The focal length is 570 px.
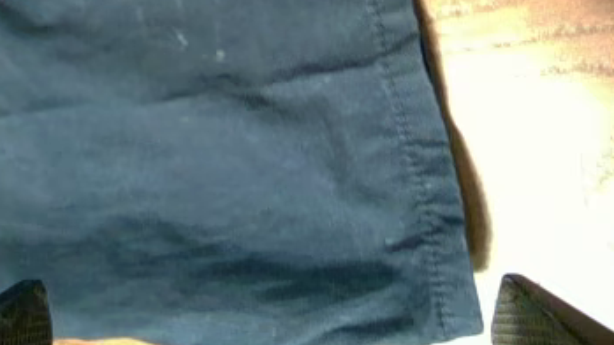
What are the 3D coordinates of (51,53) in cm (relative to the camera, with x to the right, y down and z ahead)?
(-10.2, -4.7, 21.8)

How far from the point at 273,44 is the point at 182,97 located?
43 mm

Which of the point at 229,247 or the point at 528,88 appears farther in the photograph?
the point at 229,247

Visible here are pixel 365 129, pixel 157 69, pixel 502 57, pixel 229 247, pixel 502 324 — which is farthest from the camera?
pixel 229 247

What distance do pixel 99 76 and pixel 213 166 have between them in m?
0.058

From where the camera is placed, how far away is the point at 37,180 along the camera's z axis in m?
0.251

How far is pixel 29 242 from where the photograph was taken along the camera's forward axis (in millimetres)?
271

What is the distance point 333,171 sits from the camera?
0.193 meters

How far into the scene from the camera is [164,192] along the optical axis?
22.5 centimetres

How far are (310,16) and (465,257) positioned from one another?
0.295 ft

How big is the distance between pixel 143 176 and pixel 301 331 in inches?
3.40

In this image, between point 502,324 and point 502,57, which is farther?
point 502,57

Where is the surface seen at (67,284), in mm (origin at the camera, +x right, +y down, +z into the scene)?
(-112, 52, 265)

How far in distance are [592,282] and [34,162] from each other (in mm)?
220

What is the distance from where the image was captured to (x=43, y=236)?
265mm

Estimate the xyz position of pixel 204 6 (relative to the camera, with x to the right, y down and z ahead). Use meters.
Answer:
(-0.034, -0.056, 0.185)

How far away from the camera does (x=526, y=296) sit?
0.088 meters

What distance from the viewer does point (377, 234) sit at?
197 mm

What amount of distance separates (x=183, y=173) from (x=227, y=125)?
0.099ft

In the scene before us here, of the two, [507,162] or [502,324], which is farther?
[507,162]

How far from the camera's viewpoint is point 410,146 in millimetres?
179

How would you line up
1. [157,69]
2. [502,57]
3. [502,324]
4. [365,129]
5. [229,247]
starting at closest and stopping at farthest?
[502,324] → [502,57] → [365,129] → [157,69] → [229,247]

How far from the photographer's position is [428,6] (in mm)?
160
